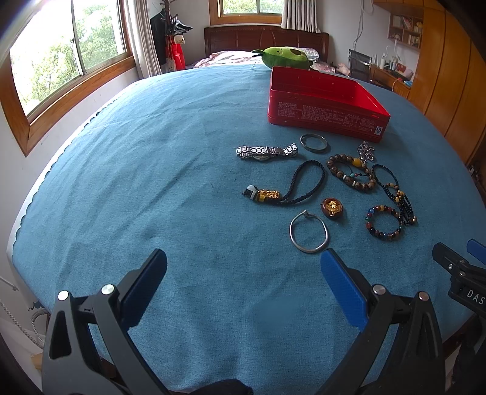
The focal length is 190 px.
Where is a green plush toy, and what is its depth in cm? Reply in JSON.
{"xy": [284, 56], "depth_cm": 52.5}
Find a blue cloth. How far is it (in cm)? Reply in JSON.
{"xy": [152, 174], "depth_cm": 25.8}
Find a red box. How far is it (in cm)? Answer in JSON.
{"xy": [309, 99], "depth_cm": 27.6}
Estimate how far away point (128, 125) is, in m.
0.368
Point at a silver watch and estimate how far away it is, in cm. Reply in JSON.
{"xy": [245, 152], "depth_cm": 26.7}
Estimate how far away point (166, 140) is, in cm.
30.9
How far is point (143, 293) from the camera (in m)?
0.074
